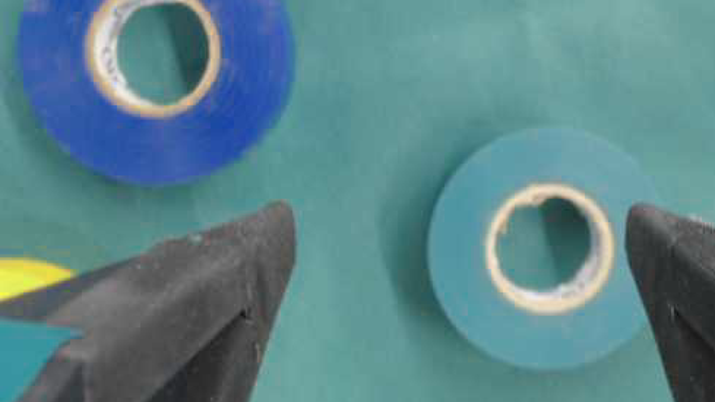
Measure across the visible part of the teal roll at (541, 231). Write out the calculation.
Actual span ≈ 7.2 cm
Endpoints: (528, 367), (551, 129)
Apparent span = √((551 - 528)² + (367 - 129)²) = 239 px
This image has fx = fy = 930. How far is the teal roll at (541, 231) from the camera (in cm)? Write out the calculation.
Distance = focal length × actual span / apparent span = 930 × 7.2 / 239 = 28.0 cm
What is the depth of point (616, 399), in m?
0.30
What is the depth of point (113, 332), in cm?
10.2
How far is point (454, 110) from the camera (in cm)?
29.1
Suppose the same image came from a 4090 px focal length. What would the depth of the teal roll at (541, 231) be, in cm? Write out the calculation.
Distance = focal length × actual span / apparent span = 4090 × 7.2 / 239 = 123.2 cm
